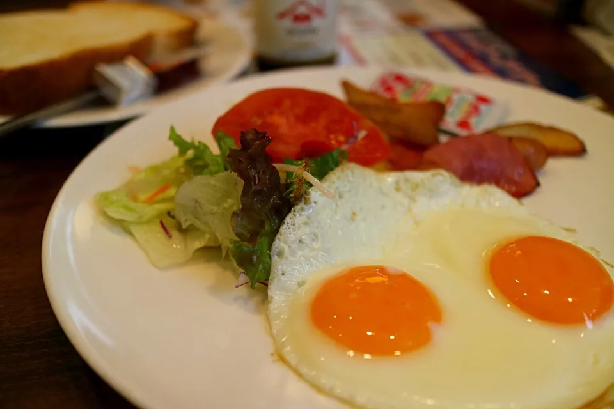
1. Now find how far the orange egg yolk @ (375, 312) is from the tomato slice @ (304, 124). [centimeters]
9.5 centimetres.
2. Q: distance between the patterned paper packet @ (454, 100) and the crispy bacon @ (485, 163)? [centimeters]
6.6 centimetres.
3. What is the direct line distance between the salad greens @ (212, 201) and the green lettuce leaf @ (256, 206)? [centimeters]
2.6 centimetres.
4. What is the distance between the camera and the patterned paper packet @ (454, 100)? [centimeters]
35.5 centimetres.
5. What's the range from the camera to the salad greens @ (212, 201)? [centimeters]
26.8 centimetres.
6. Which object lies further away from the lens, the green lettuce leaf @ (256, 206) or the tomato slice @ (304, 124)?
The tomato slice.
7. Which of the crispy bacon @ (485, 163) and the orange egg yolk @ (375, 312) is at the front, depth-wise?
The orange egg yolk.
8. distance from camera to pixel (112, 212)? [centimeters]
27.3 centimetres.
